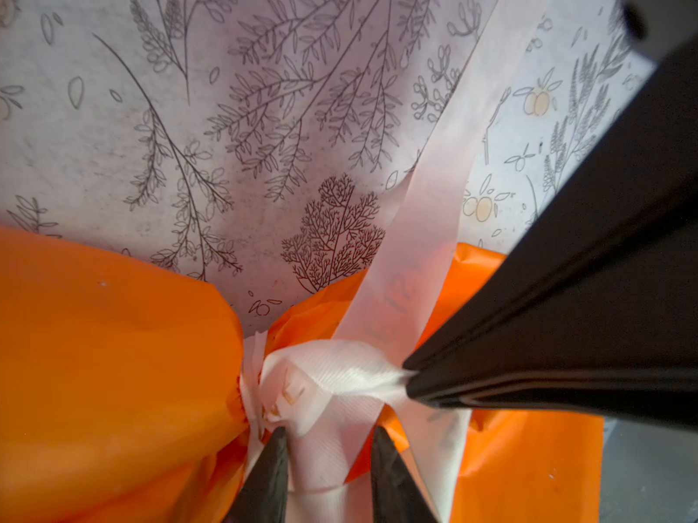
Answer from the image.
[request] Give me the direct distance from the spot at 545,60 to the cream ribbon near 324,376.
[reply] 183 mm
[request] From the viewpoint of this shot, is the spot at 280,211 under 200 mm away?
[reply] yep
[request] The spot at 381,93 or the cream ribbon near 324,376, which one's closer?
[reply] the cream ribbon near 324,376
